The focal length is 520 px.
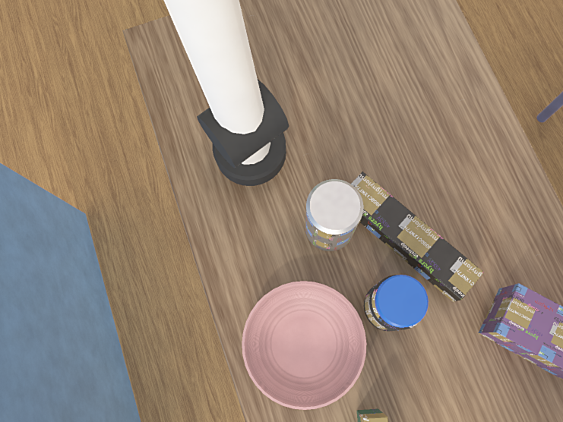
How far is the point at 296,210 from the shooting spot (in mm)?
717

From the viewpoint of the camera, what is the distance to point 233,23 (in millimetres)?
433

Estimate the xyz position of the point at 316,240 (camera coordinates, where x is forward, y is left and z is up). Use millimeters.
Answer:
(658, -45, -38)

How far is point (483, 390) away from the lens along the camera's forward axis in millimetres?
651

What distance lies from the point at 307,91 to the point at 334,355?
1.236 feet

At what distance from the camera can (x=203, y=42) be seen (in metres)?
0.436

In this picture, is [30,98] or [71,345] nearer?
[71,345]

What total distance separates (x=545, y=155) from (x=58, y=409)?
4.544ft

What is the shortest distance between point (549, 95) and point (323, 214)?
125.0 centimetres

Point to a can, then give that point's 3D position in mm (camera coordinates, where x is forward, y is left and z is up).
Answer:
(333, 214), at (589, -59, -4)

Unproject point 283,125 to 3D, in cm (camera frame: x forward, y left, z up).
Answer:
(62.6, -0.2, 10.4)

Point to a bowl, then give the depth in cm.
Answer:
(304,345), 66.8 cm

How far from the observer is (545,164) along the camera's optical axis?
1474 mm

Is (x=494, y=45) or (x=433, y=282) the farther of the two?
(x=494, y=45)

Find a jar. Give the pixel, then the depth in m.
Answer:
(396, 303), 0.578 m

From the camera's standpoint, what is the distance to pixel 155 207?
1.483m

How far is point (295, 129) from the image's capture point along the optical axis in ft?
2.451

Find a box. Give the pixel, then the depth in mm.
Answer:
(415,240), 662 mm

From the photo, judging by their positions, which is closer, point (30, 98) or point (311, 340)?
point (311, 340)

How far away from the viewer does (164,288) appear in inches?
56.08

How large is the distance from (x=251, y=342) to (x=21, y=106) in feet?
4.216
